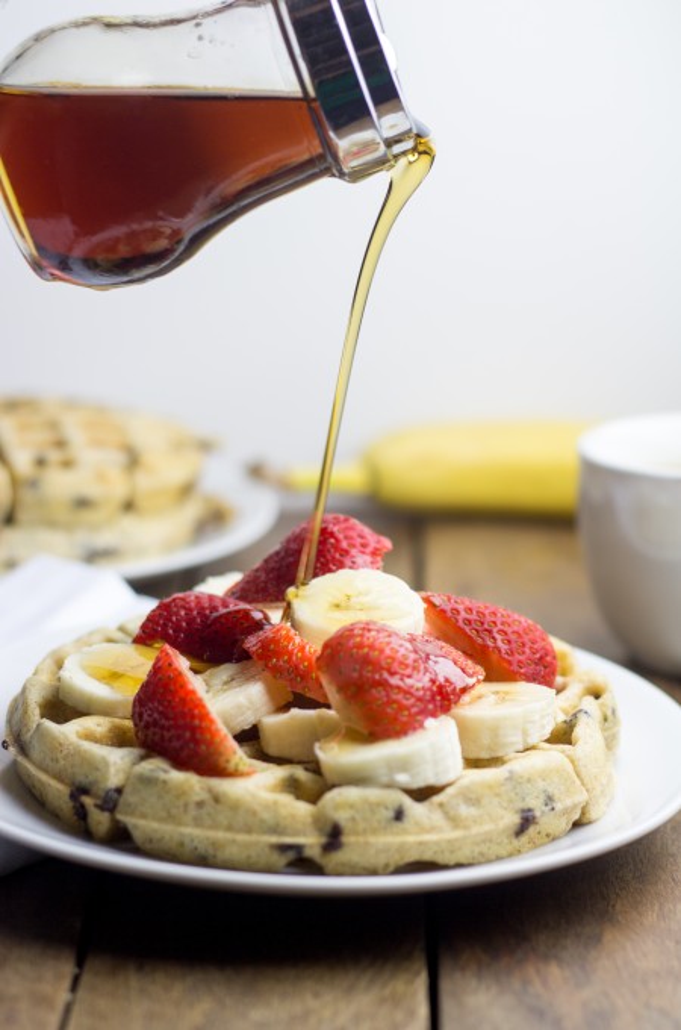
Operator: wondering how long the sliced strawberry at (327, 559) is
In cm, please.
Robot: 4.5
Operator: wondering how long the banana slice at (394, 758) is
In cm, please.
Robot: 3.2
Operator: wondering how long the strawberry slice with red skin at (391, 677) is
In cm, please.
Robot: 3.5
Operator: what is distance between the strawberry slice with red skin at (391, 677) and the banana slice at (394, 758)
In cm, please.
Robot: 1.8
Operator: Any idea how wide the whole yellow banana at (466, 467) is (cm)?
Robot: 3.6
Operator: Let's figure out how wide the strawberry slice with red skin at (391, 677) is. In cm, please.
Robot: 2.5
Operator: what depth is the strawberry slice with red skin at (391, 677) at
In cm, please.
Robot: 50.6
